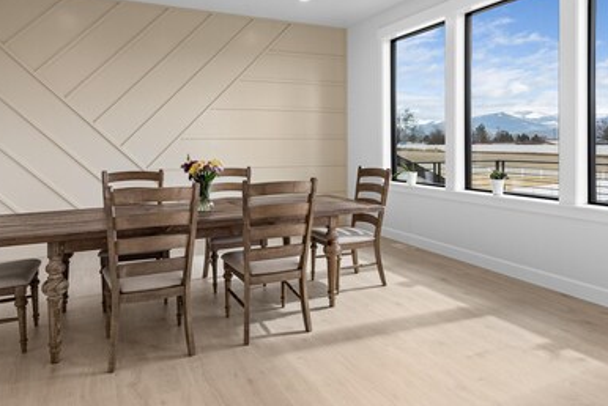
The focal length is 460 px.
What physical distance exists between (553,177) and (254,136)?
11.1ft

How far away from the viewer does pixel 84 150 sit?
197 inches

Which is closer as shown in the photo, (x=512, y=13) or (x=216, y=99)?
(x=512, y=13)

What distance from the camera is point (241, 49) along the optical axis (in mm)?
5583

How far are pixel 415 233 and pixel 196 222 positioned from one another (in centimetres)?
320

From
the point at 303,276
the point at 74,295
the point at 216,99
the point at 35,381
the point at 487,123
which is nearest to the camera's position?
the point at 35,381

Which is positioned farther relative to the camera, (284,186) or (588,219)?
(588,219)

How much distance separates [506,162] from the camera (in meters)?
4.34

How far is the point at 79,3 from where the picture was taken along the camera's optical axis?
188 inches

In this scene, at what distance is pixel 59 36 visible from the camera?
186 inches

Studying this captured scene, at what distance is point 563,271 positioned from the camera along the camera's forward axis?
144 inches

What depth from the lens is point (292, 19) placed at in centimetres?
575

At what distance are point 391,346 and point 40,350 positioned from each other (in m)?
2.03

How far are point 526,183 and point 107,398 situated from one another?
3677 millimetres

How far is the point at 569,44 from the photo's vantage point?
11.2 feet

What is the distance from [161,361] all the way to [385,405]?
48.3 inches

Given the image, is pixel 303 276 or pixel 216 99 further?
pixel 216 99

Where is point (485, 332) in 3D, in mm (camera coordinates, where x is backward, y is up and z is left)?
(-2963, -787, -1126)

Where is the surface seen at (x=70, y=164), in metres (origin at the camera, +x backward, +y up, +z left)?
(-4.95, 0.43, 2.52)

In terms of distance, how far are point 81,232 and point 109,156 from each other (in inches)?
111

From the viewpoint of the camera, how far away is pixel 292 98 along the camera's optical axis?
5.96m

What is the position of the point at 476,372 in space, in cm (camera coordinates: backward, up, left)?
(-250, -86, -89)

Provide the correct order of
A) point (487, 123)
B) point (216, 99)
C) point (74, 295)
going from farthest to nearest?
point (216, 99) → point (487, 123) → point (74, 295)
